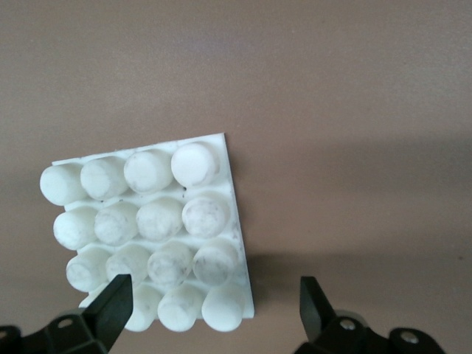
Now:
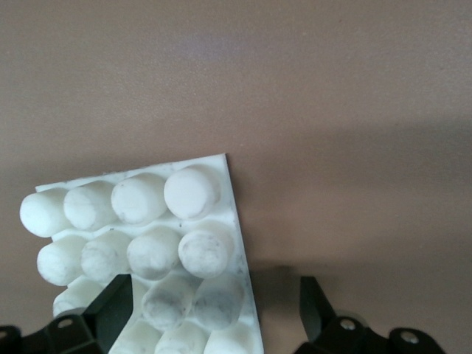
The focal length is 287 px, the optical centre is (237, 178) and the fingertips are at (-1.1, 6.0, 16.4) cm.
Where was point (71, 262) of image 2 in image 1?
[84, 227]
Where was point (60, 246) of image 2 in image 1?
[75, 214]
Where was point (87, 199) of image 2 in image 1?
[102, 169]
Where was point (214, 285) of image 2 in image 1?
[213, 245]
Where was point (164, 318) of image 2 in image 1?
[168, 277]
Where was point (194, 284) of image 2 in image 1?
[194, 249]
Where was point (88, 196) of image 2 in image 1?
[104, 167]
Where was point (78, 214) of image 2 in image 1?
[94, 184]
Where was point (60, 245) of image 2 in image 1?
[75, 213]
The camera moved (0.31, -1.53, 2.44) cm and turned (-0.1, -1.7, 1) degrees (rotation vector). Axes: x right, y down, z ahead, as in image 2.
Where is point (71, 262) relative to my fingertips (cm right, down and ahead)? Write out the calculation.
Same point in image 1: (84, 227)
Lens distortion: small
Without the rotation = (84, 227) rotated by (0.1, 1.7, -1) degrees = (96, 228)
Shift in y = 228 - 262 = -34 px
Pixels from centre = 228 - 178 = 50 px
Depth = (focal length * move down - pixels from centre * move ahead) / shift = (287 * (-1.53) - 50 * 2.44) / (-34) = (-439.11 - 122) / (-34) = -561.11 / (-34) = 16.5 cm
Right of the camera: about -9.7 cm
Down from the camera: about 4.9 cm
From the fingertips = (right, down, depth) - fingertips = (-9.7, 4.9, 16.5) - (-1.1, 6.0, 16.4) = (-8.6, -1.1, 0.1) cm
If I closed now, would that point be between the fingertips? no
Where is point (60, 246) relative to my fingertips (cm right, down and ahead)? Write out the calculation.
Same point in image 1: (75, 214)
Lens distortion: small
Without the rotation = (75, 214) rotated by (0.1, 1.7, -1) degrees = (87, 216)
Shift in y = 216 - 246 = -30 px
Pixels from centre = 216 - 178 = 38 px
Depth = (focal length * move down - pixels from centre * move ahead) / shift = (287 * (-1.53) - 38 * 2.44) / (-30) = (-439.11 - 92.72) / (-30) = -531.83 / (-30) = 17.7 cm
Right of the camera: about -11.1 cm
Down from the camera: about 4.3 cm
From the fingertips = (right, down, depth) - fingertips = (-11.1, 4.3, 17.7) - (-1.1, 6.0, 16.4) = (-10.0, -1.7, 1.3) cm
If I closed now, would that point be between the fingertips? no
